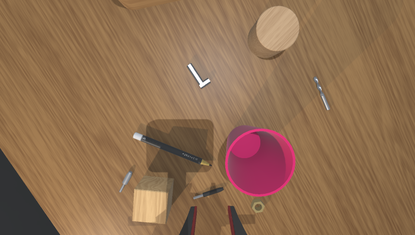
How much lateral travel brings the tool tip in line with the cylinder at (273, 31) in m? Around 0.081 meters right.
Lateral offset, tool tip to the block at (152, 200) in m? Roughly 0.086 meters left for the block at (152, 200).
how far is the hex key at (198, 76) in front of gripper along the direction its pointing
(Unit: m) 0.172 meters along the approach axis.
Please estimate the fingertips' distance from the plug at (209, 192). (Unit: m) Distance is 0.193 meters.
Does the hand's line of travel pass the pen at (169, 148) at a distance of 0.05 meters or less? no
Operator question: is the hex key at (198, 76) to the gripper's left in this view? yes
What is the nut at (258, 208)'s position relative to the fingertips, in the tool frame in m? The fingertips need to go 0.081 meters right, 0.104 meters down and 0.183 meters forward.
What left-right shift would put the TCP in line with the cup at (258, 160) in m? 0.074 meters right or so.
